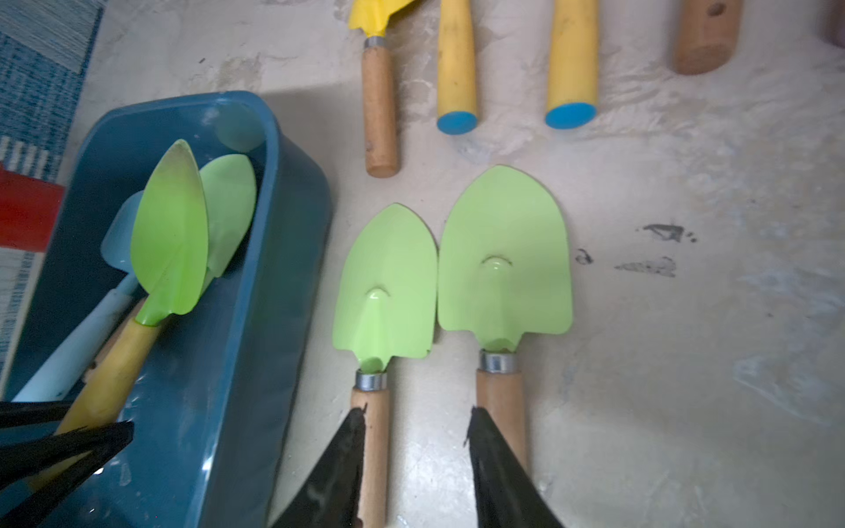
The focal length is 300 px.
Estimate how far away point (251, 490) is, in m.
0.177
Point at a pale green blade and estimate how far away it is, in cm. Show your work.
Location: (506, 281)
Edges: (505, 166), (505, 350)
Span in pixels = 350 - 166 = 184 px
True span ≈ 10.2 cm
Depth = focal length * true span / span in pixels = 300 * 10.2 / 184 = 16.6 cm
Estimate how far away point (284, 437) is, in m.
0.212
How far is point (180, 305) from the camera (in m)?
0.197
